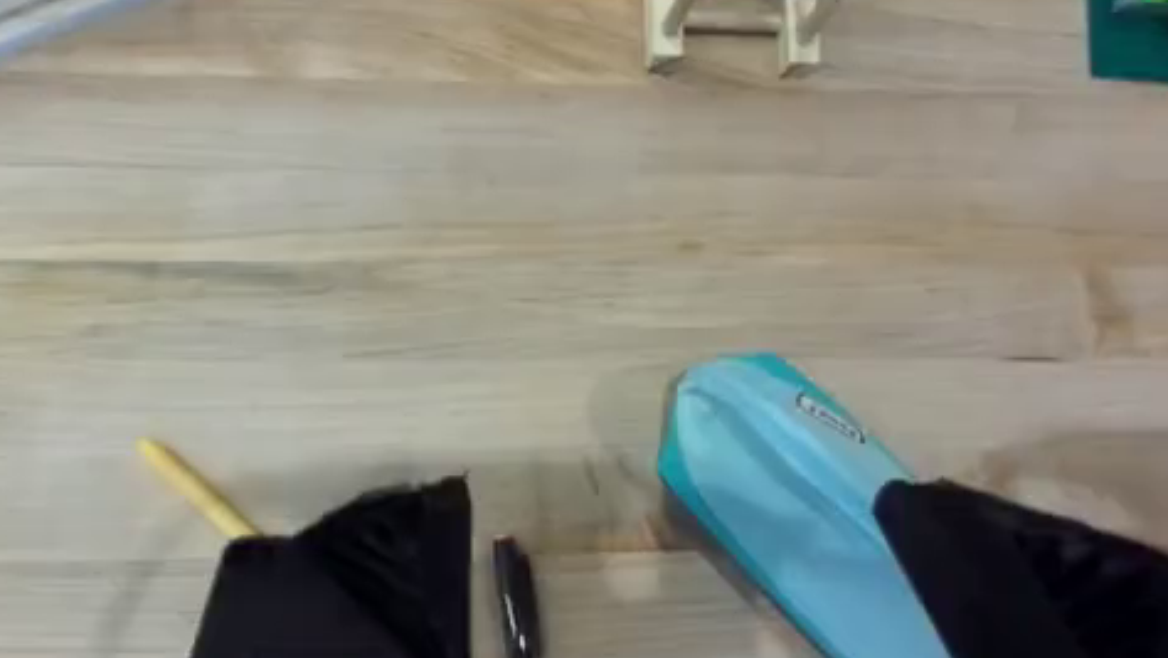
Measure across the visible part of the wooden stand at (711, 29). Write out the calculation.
True size ≈ 8.3 cm
Edge pixels: (646, 29), (821, 29)
Size in pixels = 821 - 646 = 175 px
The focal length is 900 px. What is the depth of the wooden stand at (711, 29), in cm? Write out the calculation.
Depth = focal length * true size / size in pixels = 900 * 8.3 / 175 = 42.7 cm
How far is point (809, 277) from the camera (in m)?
0.436
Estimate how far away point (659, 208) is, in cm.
43.6
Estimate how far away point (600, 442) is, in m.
0.419
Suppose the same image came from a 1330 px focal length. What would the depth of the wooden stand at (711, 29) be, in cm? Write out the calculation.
Depth = focal length * true size / size in pixels = 1330 * 8.3 / 175 = 63.1 cm
